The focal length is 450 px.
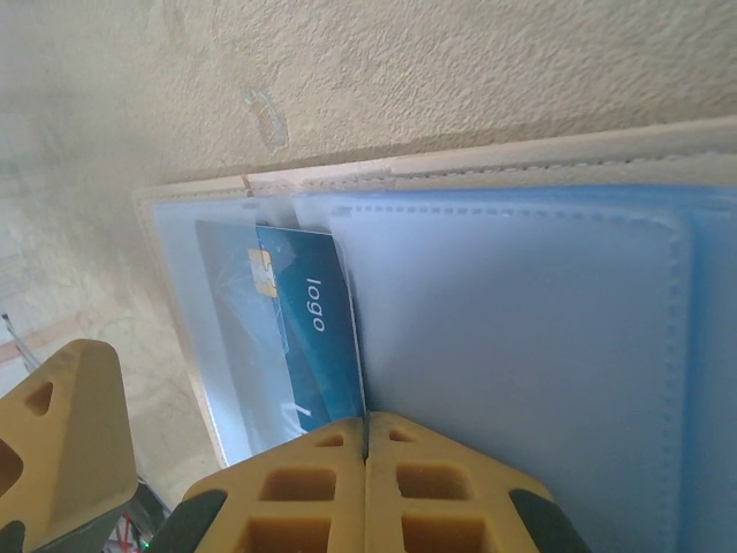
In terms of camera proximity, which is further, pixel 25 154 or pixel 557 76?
pixel 25 154

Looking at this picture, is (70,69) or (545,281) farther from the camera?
(70,69)

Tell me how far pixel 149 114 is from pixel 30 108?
11.1cm

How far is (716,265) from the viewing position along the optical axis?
4.7cm

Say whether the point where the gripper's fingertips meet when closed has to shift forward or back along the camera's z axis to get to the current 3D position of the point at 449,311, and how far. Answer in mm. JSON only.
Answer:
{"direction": "back", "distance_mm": 21}

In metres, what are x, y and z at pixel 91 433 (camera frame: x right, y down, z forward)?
(-0.058, 0.034, 0.095)

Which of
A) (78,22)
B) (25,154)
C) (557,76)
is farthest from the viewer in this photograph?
(25,154)

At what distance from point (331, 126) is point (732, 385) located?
0.07m

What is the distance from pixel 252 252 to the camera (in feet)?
0.34

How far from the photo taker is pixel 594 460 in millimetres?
65

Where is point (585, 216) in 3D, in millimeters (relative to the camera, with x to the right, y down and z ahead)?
(26, -7, 54)

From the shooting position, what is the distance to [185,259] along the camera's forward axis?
0.14 meters

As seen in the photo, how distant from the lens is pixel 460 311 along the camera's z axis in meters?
0.07

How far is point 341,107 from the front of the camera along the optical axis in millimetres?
79

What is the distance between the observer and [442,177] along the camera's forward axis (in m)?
0.07

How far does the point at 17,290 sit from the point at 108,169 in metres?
0.34

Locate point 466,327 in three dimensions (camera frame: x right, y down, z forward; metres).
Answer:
(0.016, 0.008, 0.071)

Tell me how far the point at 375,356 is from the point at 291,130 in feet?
0.16

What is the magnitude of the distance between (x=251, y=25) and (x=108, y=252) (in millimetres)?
145

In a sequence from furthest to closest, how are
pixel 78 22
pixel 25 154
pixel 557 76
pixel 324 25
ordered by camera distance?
pixel 25 154 → pixel 78 22 → pixel 324 25 → pixel 557 76

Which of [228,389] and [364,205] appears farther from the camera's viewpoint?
[228,389]

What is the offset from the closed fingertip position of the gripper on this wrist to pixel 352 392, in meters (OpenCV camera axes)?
(-0.003, -0.009, 0.002)

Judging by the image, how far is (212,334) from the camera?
13.7 centimetres

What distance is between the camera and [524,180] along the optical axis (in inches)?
2.40

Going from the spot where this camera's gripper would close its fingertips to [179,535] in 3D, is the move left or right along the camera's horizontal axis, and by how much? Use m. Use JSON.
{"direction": "left", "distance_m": 0.023}

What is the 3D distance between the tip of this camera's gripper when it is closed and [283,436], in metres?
0.04
